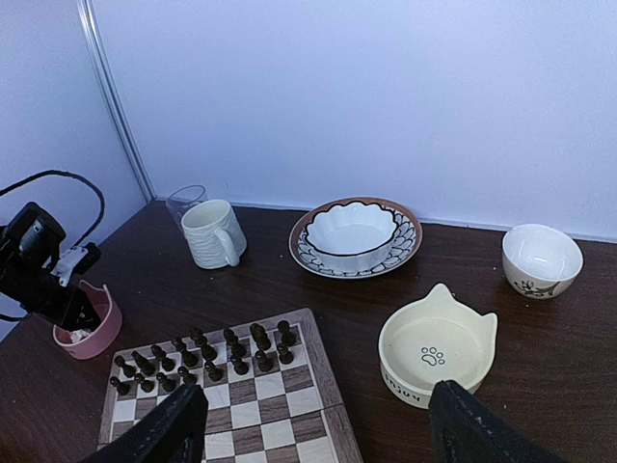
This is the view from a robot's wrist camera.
Input: open gripper how much for the small cup seen at (x=213, y=231)? Reply in plain English.
Output: About 9.0 centimeters.
Input: What's the distance between the board seen at (x=281, y=415) and the small cup seen at (x=213, y=231)? Reply in plain English.
Output: I'd say 30.9 centimeters.
Input: Which is further into the scene, the pink bowl or the board? Reply in plain English.
Output: The pink bowl is further away.
